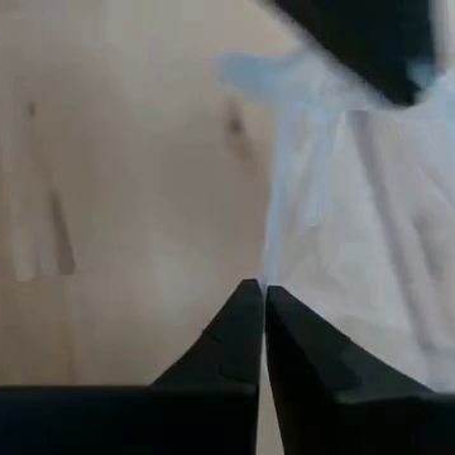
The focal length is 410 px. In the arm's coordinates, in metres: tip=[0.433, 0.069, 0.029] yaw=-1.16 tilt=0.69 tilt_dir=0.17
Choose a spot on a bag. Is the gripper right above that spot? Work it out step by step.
Bag: pixel (267, 258)
Going straight down, the gripper lands at: (238, 311)
Gap right in the image: about 0.011 m
Gap up in the image: about 0.019 m
Image right, in the arm's axes = (cos(yaw), sin(yaw)) = (cos(-1.16), sin(-1.16)) = (0.399, -0.917)
Image up, in the arm's axes = (-sin(yaw), cos(yaw)) = (0.917, 0.399)
Move = gap right * image right + gap up * image up = 0.011 * (0.399, -0.917) + 0.019 * (0.917, 0.399) = (0.022, -0.003) m
New position = tip + move = (0.433, 0.069) + (0.022, -0.003) = (0.455, 0.066) m
Length of the move = sqrt(0.022^2 + (-0.003)^2) = 0.022 m
Lined up (within 0.02 m)? 0.022 >= 0.02, so no
